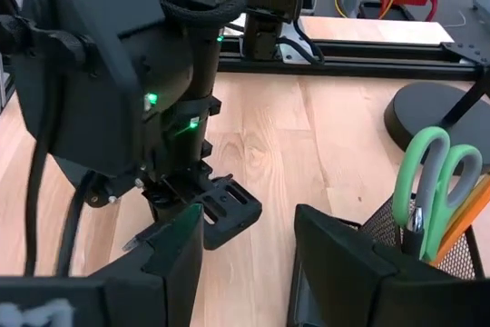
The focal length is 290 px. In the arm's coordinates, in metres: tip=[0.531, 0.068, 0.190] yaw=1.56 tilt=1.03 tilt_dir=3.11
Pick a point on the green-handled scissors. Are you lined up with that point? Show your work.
Green-handled scissors: at (439, 203)
Where the gripper would land, going straight down: (227, 319)
Gap right in the image ~ 0.146 m
Gap up in the image ~ 0.053 m
Image right, in the arm's axes = (cos(yaw), sin(yaw)) = (cos(1.56), sin(1.56)) = (0.011, 1.000)
Image up, in the arm's axes = (-sin(yaw), cos(yaw)) = (-1.000, 0.011)
Move = gap right * image right + gap up * image up = 0.146 * (0.011, 1.000) + 0.053 * (-1.000, 0.011) = (-0.051, 0.147) m
Goal = tip + move = (0.531, 0.068) + (-0.051, 0.147) = (0.480, 0.215) m
Length of the move = sqrt((-0.051)**2 + 0.147**2) = 0.156 m
Lined up (within 0.02 m)? 0.156 >= 0.02, so no
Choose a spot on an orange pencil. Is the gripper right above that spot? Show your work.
Orange pencil: at (485, 190)
Where the gripper would land, going straight down: (227, 319)
Gap right in the image ~ 0.178 m
Gap up in the image ~ 0.059 m
Image right, in the arm's axes = (cos(yaw), sin(yaw)) = (cos(1.56), sin(1.56)) = (0.011, 1.000)
Image up, in the arm's axes = (-sin(yaw), cos(yaw)) = (-1.000, 0.011)
Move = gap right * image right + gap up * image up = 0.178 * (0.011, 1.000) + 0.059 * (-1.000, 0.011) = (-0.057, 0.179) m
Goal = tip + move = (0.531, 0.068) + (-0.057, 0.179) = (0.474, 0.247) m
Length of the move = sqrt((-0.057)**2 + 0.179**2) = 0.188 m
Lined up (within 0.02 m)? 0.188 >= 0.02, so no
